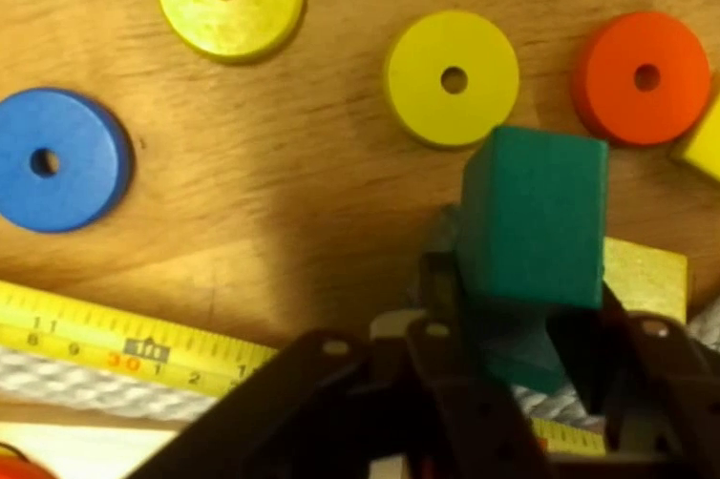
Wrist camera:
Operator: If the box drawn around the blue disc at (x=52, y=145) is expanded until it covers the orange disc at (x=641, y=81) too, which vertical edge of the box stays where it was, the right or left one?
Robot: left
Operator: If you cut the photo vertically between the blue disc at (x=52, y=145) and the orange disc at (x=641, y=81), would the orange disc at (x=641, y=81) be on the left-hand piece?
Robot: no
